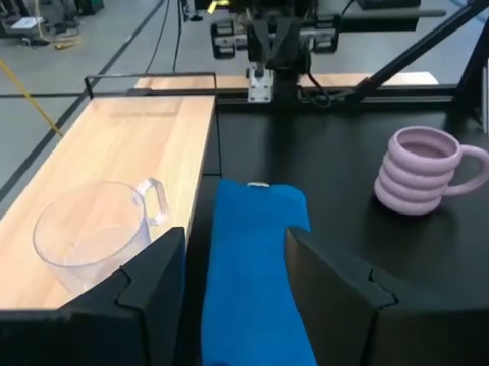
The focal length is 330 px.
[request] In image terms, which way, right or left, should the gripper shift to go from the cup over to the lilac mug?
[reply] Right.
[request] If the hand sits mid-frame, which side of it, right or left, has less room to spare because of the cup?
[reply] Left.
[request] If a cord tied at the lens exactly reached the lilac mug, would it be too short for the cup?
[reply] No.
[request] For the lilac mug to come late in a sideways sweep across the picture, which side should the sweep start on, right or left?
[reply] Left.
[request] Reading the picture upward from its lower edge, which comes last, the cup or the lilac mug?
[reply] The lilac mug.
